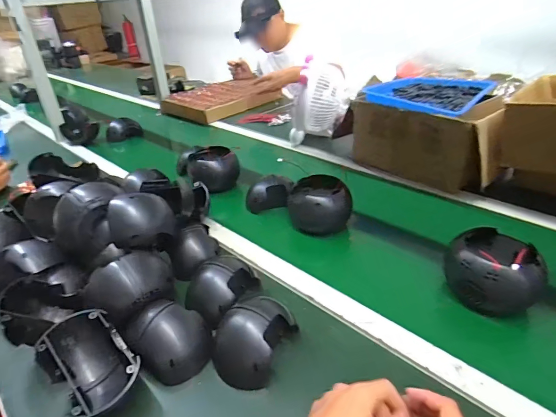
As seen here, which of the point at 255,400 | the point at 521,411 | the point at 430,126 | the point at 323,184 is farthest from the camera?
the point at 430,126

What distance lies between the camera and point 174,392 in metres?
0.476

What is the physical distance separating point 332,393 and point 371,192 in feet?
1.839

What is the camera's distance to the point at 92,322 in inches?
19.31

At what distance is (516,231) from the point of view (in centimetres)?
70.0

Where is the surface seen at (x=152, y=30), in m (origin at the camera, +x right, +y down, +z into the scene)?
(-0.495, -0.705, 1.377)

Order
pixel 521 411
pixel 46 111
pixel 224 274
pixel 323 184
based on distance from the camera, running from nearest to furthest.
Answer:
pixel 521 411, pixel 224 274, pixel 323 184, pixel 46 111

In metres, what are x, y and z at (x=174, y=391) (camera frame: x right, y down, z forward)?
(-0.135, 0.237, 0.477)

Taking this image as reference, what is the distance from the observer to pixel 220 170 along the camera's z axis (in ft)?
2.921

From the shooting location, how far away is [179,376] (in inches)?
18.97

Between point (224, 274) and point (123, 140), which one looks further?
point (123, 140)

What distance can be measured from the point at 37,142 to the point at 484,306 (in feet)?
5.311

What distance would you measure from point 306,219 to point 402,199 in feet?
0.846

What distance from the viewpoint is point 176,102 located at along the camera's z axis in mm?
1432

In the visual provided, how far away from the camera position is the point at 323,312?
0.569 metres

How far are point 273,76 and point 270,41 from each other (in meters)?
0.362

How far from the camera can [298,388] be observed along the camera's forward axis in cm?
50.2

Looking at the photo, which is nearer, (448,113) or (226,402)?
(226,402)

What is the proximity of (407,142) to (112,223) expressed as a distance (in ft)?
2.240

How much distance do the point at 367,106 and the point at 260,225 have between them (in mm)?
418

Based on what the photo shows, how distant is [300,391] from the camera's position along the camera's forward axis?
0.500 meters

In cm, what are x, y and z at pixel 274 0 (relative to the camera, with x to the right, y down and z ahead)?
(-1.6, -90.5, 152.9)

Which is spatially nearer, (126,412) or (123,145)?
(126,412)
